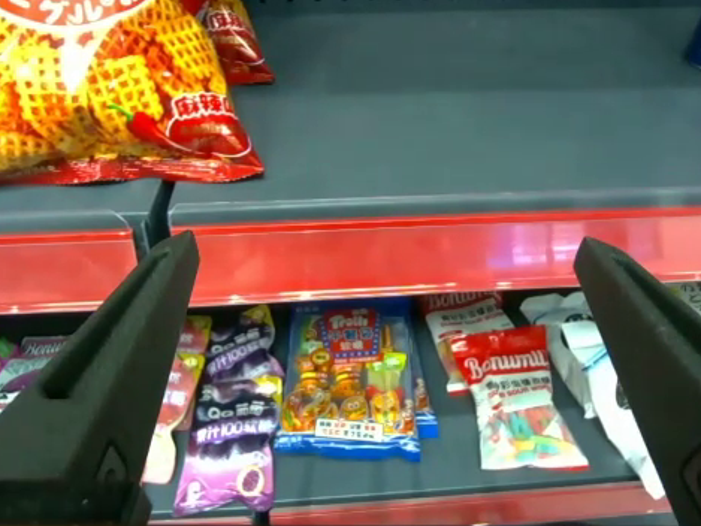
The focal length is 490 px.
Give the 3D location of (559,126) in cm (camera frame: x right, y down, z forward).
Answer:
(13.1, -8.5, 30.4)

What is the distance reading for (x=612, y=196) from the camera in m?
0.246

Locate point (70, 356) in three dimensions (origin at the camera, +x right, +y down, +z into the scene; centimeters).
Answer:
(-4.7, 1.6, 8.2)

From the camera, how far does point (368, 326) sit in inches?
25.55

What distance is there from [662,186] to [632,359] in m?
0.199

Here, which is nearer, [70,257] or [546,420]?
[70,257]

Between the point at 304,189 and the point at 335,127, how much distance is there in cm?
6.9

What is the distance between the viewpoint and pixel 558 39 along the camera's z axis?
410 mm

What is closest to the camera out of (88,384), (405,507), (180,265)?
(88,384)

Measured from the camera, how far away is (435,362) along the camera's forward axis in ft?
2.081

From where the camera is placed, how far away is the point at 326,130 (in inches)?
11.59

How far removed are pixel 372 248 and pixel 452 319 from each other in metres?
0.453

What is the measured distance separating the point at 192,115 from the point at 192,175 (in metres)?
0.031

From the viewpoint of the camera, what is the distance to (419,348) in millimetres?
650

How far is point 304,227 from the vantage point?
0.230 meters

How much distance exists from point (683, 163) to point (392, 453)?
1.332 feet

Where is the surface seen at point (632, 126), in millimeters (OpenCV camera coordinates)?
(178, -86, 306)

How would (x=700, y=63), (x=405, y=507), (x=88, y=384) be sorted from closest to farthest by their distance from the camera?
(x=88, y=384) < (x=700, y=63) < (x=405, y=507)

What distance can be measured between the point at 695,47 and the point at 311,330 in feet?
1.602

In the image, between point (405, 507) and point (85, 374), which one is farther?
point (405, 507)

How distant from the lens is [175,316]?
0.110 meters

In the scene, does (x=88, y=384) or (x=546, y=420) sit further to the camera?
(x=546, y=420)

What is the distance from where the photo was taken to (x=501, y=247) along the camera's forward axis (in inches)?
9.46
